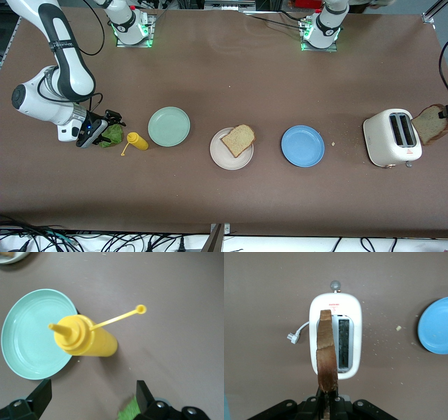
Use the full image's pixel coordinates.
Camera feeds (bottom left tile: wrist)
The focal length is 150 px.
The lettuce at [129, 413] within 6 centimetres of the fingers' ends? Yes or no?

No

